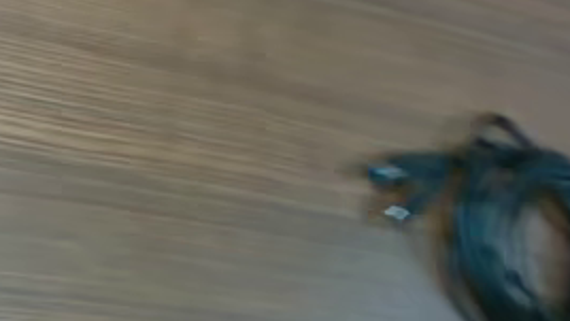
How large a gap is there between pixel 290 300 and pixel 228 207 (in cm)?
4.9

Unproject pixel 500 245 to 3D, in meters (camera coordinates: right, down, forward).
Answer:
(0.099, 0.041, 0.352)

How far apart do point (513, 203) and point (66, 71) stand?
0.223m

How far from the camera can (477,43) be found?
39.4 cm

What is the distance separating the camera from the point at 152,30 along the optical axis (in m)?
0.309

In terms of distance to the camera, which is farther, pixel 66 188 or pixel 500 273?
pixel 500 273

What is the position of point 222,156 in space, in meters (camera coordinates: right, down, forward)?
(-0.028, -0.002, 0.309)

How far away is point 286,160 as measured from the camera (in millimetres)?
324

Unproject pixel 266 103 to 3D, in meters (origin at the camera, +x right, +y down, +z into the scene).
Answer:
(-0.010, -0.026, 0.327)

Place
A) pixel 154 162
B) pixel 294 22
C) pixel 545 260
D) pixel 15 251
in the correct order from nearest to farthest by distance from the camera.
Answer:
pixel 15 251, pixel 154 162, pixel 294 22, pixel 545 260

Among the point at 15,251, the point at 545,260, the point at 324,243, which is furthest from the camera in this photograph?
the point at 545,260

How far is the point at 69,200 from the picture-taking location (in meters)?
0.272

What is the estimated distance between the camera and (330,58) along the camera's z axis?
0.350 m

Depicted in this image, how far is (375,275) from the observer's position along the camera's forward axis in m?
0.330

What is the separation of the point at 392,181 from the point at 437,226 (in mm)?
31

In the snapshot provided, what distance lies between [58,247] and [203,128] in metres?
0.085

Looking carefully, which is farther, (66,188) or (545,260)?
(545,260)

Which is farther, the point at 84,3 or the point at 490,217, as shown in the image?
the point at 490,217

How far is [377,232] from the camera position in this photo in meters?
0.336

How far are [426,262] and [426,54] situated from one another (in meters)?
0.107

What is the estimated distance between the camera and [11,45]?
27.7cm

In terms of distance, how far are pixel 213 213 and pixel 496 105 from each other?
0.171 m

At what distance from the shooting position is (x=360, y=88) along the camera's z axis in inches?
13.90
